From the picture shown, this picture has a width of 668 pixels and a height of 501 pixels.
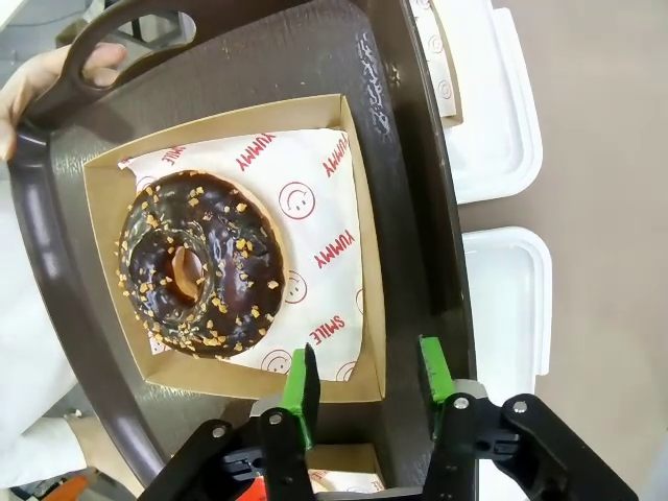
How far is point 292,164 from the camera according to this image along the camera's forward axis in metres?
0.169

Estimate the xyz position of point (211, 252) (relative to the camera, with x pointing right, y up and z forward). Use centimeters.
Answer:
(-5.0, 0.3, 15.9)

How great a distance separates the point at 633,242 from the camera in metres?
0.351

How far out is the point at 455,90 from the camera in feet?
1.071

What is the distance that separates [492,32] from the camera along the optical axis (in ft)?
1.010

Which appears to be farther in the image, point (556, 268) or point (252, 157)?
point (556, 268)

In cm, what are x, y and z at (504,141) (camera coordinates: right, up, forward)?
(17.5, 11.6, 33.4)

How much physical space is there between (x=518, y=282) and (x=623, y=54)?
0.301 m

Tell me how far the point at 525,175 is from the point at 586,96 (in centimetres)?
12.6

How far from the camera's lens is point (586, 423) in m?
0.424

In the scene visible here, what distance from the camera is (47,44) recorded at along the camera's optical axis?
1.135m

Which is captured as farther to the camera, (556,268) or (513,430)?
(556,268)

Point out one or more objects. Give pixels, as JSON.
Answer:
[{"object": "choc donut", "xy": [199, 266]}]

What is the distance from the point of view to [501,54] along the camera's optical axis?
316mm

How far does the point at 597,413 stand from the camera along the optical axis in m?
0.418

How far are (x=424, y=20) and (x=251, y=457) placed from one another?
14.95 inches

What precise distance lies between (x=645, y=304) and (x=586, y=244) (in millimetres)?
143

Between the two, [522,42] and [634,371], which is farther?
[634,371]
